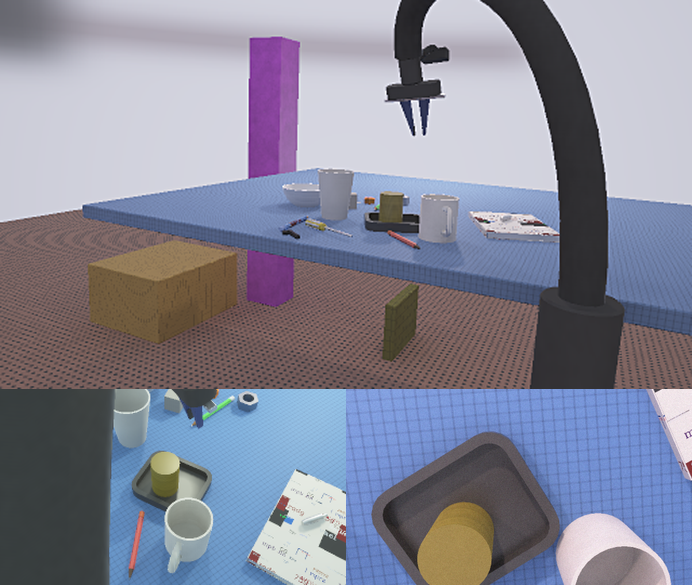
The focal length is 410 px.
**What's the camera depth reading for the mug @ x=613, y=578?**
35.0 centimeters

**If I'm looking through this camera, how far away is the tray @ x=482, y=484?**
33.2 centimeters

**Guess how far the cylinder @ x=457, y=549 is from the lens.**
27.2 centimeters

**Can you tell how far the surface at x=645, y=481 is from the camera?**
34.0 centimeters

